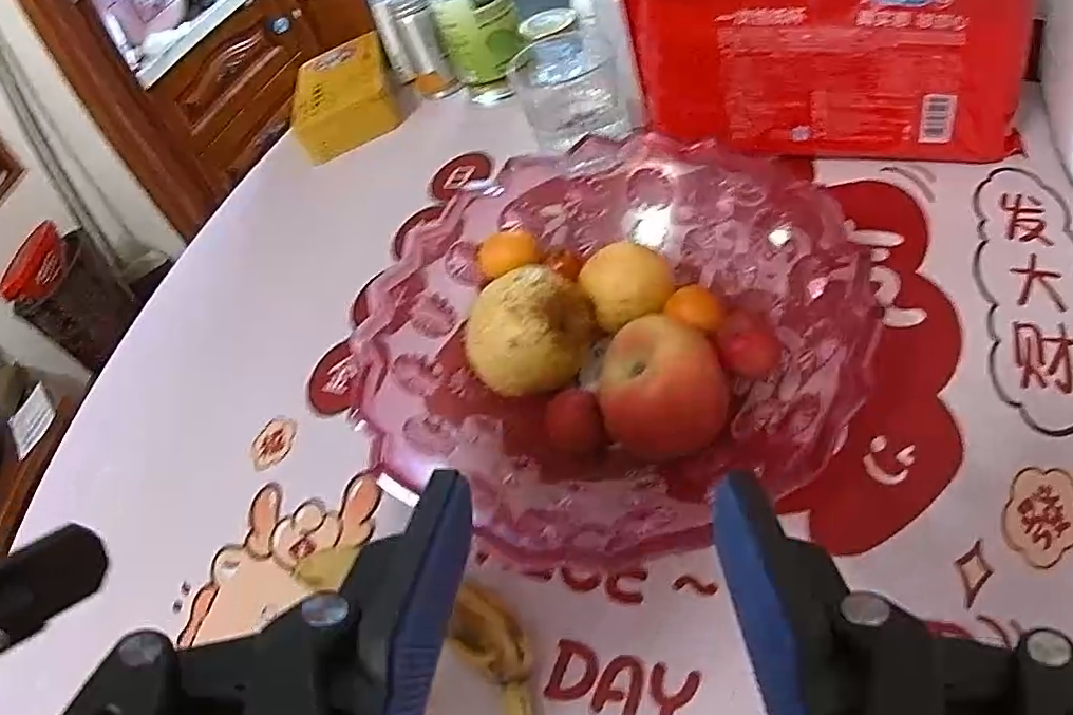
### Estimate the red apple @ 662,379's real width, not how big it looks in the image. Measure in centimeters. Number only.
6.0

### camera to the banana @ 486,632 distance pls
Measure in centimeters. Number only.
26.1

